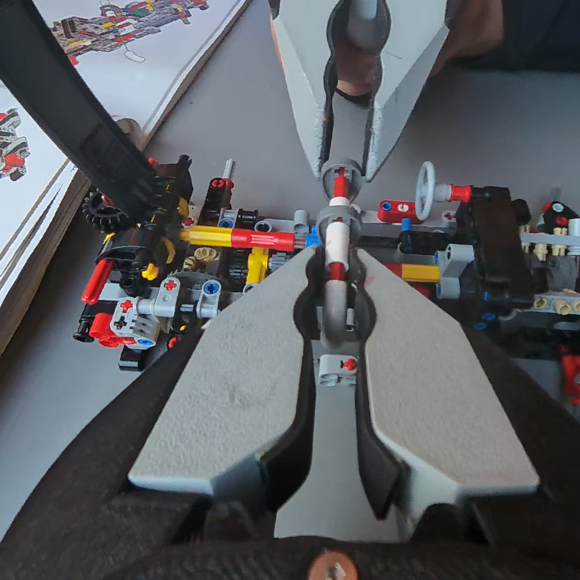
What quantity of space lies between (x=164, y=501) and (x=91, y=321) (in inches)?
4.70

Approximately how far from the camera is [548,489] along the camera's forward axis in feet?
0.193

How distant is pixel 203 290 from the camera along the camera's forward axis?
16.0cm

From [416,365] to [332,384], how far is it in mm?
88

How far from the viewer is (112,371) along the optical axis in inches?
7.17

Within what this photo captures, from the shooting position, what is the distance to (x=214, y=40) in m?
0.301

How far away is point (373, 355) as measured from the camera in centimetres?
8.6

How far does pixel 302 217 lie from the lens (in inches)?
7.13

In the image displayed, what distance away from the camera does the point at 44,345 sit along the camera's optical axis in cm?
19.0

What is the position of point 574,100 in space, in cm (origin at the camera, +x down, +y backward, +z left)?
(-13.2, -26.6, -20.0)

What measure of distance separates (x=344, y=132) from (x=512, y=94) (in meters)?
0.128

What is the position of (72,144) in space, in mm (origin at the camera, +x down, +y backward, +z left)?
(-42, -130, 62)

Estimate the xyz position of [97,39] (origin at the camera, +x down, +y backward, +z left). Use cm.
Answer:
(-17.0, -30.0, 12.7)

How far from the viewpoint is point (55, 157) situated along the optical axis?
0.209 m

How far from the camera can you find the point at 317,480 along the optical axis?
15.5 cm
